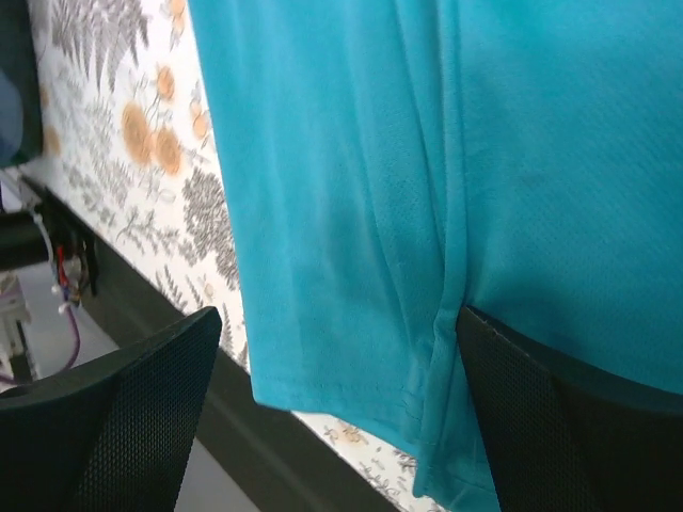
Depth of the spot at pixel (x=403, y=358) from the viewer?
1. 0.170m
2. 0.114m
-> 1. 0.170m
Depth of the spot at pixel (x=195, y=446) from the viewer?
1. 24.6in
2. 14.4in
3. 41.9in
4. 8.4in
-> 2. 14.4in
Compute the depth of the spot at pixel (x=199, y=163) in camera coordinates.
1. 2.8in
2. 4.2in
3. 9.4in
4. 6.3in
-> 3. 9.4in
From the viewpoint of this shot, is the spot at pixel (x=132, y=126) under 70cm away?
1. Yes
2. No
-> 1. Yes
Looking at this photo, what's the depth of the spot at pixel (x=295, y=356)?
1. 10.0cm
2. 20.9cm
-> 2. 20.9cm
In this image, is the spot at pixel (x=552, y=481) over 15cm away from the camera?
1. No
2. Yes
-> 1. No
